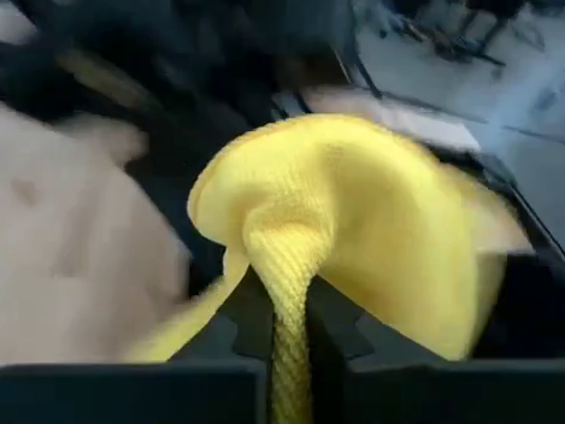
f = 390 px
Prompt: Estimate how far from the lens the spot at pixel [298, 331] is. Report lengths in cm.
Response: Approximately 7.9 centimetres.

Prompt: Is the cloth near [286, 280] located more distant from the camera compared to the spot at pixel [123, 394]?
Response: Yes.

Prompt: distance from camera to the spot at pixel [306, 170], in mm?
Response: Its depth is about 91 millimetres.

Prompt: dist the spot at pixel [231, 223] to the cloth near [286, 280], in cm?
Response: It's about 2.0 centimetres.

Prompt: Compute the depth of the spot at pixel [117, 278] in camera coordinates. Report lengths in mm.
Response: I'd estimate 267 millimetres.

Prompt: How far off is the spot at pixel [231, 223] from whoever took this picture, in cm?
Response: The spot at pixel [231, 223] sits about 9.2 centimetres away.

